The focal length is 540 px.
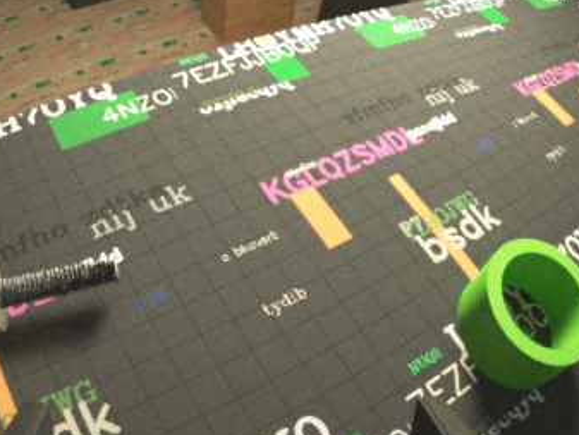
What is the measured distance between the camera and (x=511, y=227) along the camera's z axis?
44.5cm

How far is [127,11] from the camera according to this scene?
1.915 metres

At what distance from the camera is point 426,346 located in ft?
1.201

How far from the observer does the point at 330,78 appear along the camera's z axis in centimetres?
51.8

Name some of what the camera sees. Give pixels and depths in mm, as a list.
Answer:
- bolt [30, 287]: 306 mm

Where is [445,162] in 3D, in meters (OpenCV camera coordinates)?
(0.143, -0.050, 0.476)

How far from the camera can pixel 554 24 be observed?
2.277ft

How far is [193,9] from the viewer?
1.973 m

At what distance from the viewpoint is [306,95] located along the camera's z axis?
1.628 ft

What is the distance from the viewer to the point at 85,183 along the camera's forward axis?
39.7cm
